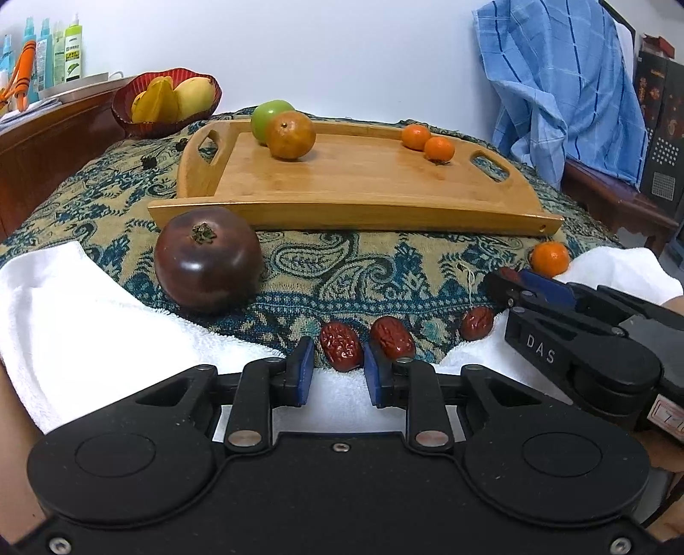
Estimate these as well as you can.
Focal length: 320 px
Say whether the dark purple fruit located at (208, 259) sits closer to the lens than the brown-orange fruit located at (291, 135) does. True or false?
True
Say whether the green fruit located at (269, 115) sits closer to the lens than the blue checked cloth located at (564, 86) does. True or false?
True
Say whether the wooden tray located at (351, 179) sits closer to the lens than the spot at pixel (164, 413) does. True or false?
False
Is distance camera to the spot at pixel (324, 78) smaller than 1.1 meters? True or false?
True
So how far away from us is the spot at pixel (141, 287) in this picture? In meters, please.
Roughly 0.177 meters
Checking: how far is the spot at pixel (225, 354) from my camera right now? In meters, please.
Roughly 0.145 meters
